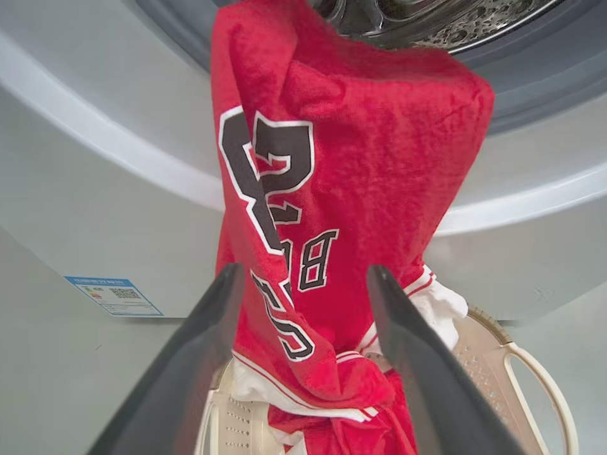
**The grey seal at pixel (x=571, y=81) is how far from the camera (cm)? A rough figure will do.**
15

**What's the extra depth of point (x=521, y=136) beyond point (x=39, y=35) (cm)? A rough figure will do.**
5

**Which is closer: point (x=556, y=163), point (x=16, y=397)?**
point (x=556, y=163)

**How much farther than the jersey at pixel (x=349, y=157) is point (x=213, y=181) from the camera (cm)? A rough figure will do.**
5

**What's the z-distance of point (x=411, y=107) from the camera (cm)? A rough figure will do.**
15

